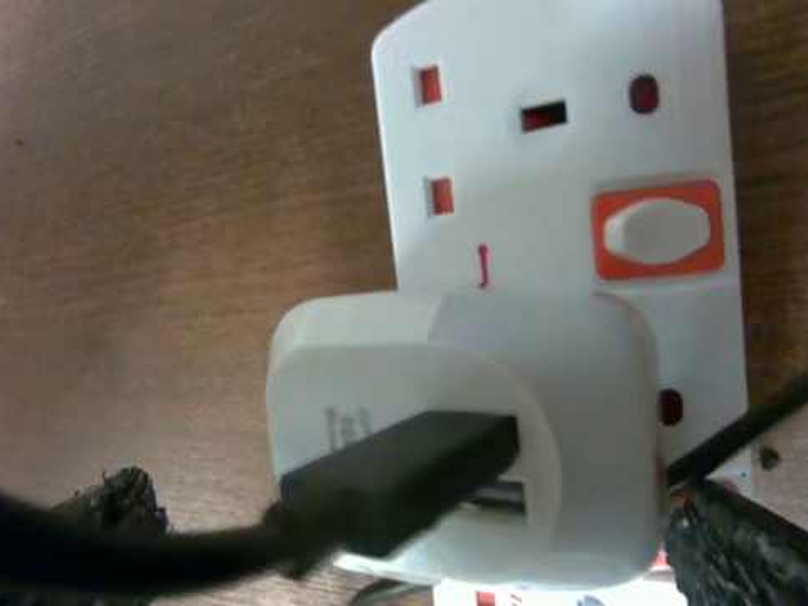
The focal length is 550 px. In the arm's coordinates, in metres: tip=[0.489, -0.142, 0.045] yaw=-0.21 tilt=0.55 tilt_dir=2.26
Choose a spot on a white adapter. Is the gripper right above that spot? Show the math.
White adapter: at (384, 356)
Spot straight below the gripper: (421, 501)
Gap right in the picture ≈ -0.002 m
Gap up in the picture ≈ 0.027 m
Picture right, in the arm's axes = (cos(yaw), sin(yaw)) = (cos(-0.21), sin(-0.21)) = (0.978, -0.208)
Picture up, in the arm's axes = (-sin(yaw), cos(yaw)) = (0.208, 0.978)
Move = gap right · picture right + gap up · picture up = -0.002 · (0.978, -0.208) + 0.027 · (0.208, 0.978) = (0.004, 0.027) m
New position = tip + move = (0.489, -0.142) + (0.004, 0.027) = (0.493, -0.115) m
Length of the move = √(0.004² + 0.027²) = 0.027 m
Lined up (within 0.02 m)? 0.027 ≥ 0.02, so no
